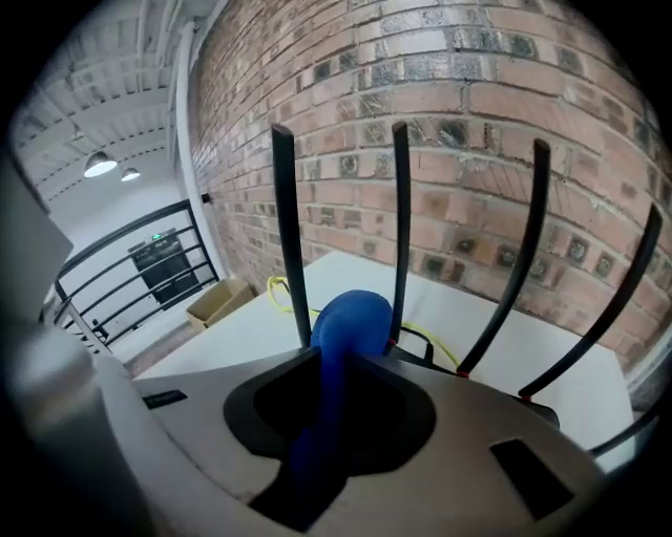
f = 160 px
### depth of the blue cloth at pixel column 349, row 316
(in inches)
Roughly 4.3 in.

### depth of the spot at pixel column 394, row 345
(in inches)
Roughly 5.9 in.

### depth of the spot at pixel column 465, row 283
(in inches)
Roughly 10.3 in.

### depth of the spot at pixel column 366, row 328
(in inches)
Roughly 4.4 in.

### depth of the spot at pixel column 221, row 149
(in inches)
Roughly 25.9 in.

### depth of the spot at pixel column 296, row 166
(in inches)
Roughly 15.7 in.

